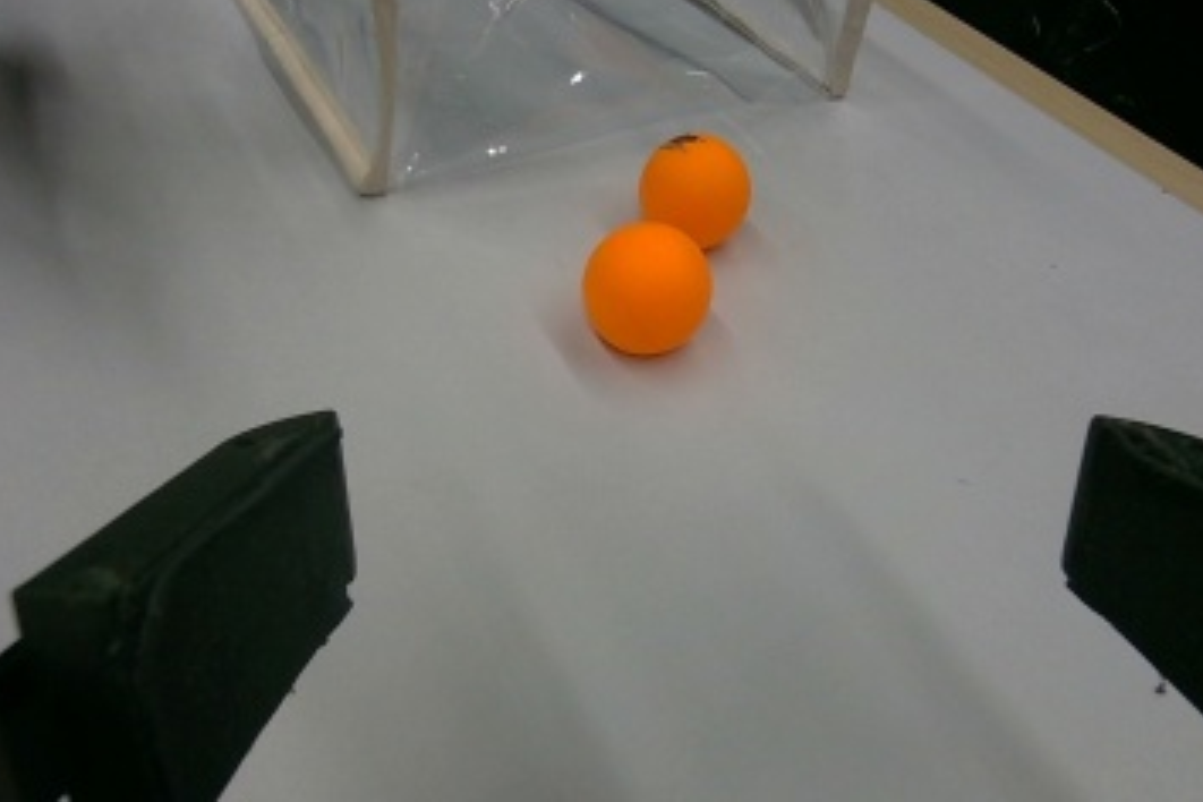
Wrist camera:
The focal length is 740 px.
the orange ball @ (x=647, y=283) width:
39 mm
